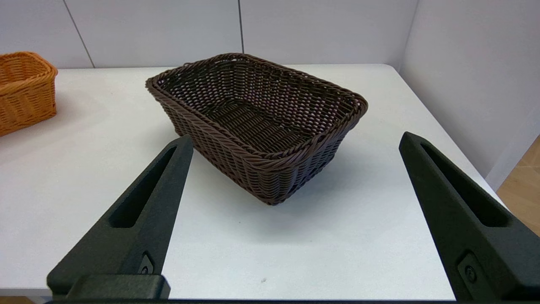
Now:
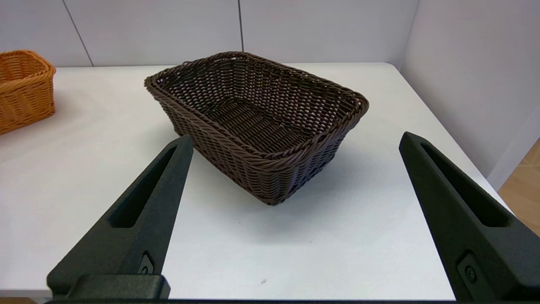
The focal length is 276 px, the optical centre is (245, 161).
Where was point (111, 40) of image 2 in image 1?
[112, 42]
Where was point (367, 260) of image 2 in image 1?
[366, 259]
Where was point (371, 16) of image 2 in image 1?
[370, 17]
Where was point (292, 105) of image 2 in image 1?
[292, 106]
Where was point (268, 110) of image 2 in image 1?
[268, 111]
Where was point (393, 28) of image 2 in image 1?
[392, 29]
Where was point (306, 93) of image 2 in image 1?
[306, 94]
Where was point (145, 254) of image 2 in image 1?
on the gripper
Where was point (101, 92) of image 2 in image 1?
[102, 93]
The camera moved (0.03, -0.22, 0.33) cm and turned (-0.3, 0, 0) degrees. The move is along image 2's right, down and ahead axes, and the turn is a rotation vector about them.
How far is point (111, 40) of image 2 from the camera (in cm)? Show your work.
Same point in image 1: (112, 42)
Lens distortion: too large to triangulate
Depth ≈ 74.4 cm
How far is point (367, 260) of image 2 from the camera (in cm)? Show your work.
Same point in image 1: (366, 259)
Lens distortion: small
Without the rotation = (366, 259) rotated by (0.3, 0, 0) degrees = (366, 257)
Disparity in y = 257 - 260 = -3 px, too small to triangulate
Depth ≈ 33.1 cm
